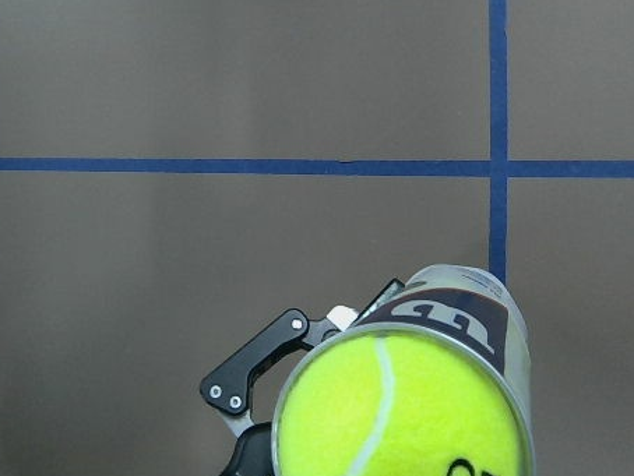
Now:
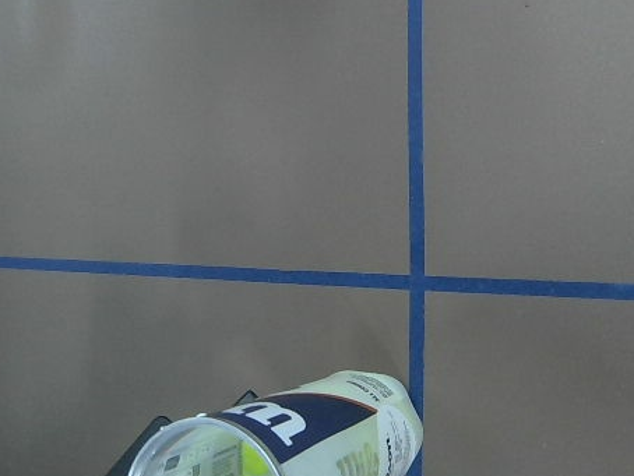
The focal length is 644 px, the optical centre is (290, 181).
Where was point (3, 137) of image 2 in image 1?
[18, 25]
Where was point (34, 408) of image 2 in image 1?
[69, 318]
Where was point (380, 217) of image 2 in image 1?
[456, 96]
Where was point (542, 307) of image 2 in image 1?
out of view
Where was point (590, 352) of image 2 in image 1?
out of view
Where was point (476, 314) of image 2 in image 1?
[568, 200]
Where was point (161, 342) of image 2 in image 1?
[207, 244]
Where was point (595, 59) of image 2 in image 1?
out of view
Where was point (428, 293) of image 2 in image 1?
[511, 180]
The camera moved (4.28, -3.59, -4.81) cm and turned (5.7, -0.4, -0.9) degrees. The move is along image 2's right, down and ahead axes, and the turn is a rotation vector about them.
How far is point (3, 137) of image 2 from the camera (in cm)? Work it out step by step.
Match in image 1: (18, 25)
Lens distortion: small
Without the rotation = (18, 25) rotated by (-5.7, 0.4, 0.9) degrees = (30, 88)
Shift in y = 88 - 137 = -49 px
Pixels from centre = 88 - 181 = -93 px
Depth = (focal length * move down - pixels from centre * move ahead) / shift = (644 * (-3.59) - (-93) * (-4.81)) / (-49) = (-2311.96 - 447.33) / (-49) = -2759.29 / (-49) = 56.3 cm
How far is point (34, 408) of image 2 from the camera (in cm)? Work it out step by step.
Match in image 1: (69, 318)
Lens distortion: small
Without the rotation = (69, 318) rotated by (-5.7, 0.4, 0.9) degrees = (66, 383)
Shift in x = 66 - 34 = 32 px
Pixels from centre = 66 - 290 = -224 px
Depth = (focal length * move right - pixels from centre * move ahead) / shift = (644 * 4.28 - (-224) * (-4.81)) / 32 = (2756.32 - 1077.44) / 32 = 1678.88 / 32 = 52.5 cm
